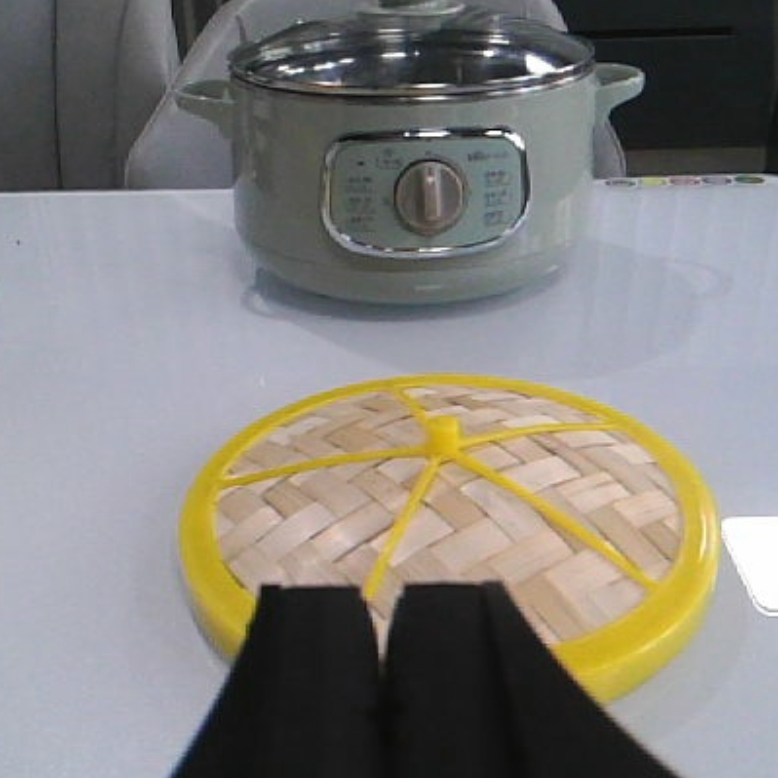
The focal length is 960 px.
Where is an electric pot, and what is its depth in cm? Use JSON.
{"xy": [410, 135], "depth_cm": 53.6}
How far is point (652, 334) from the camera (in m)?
0.581
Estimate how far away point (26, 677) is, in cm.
34.7
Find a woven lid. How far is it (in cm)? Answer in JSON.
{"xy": [385, 486], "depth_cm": 37.9}
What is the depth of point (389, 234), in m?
0.558
